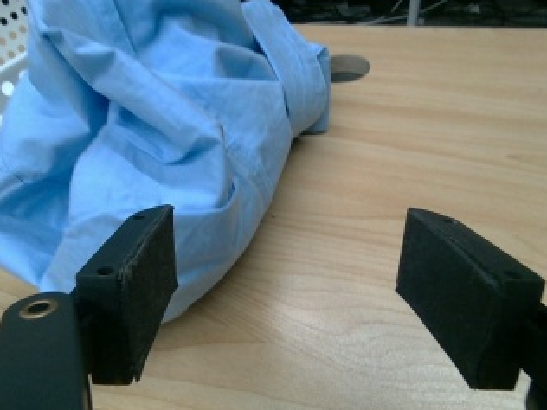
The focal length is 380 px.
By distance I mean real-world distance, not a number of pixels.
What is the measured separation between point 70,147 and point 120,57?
0.06 m

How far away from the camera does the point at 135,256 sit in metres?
0.07

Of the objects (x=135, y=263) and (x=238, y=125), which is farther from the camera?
(x=238, y=125)

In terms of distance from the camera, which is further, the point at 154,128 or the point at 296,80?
the point at 296,80

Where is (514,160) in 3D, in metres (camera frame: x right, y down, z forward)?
(0.144, -0.027, 0.232)

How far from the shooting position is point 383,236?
20.6 cm

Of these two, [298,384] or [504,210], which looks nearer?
[298,384]

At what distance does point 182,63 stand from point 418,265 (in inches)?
5.84

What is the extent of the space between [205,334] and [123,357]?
0.383ft

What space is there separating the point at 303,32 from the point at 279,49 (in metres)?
0.19

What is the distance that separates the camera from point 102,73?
137 mm

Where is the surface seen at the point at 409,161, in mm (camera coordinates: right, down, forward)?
(86, -27, 243)

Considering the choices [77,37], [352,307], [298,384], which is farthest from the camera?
[352,307]

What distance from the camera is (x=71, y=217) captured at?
0.456 ft

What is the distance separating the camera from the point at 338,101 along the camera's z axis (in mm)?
299

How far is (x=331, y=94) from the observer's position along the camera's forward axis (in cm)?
30.7

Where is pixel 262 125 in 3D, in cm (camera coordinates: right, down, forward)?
(-0.6, -3.9, 18.6)

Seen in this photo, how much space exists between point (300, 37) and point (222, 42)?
64 millimetres

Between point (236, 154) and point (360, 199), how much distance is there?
0.289 feet

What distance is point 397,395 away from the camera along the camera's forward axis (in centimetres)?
15.3

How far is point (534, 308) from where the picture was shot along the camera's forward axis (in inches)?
2.64

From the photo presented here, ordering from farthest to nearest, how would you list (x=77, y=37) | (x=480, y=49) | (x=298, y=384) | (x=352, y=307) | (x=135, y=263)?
(x=480, y=49), (x=352, y=307), (x=298, y=384), (x=77, y=37), (x=135, y=263)

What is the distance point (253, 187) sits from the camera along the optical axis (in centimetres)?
17.6
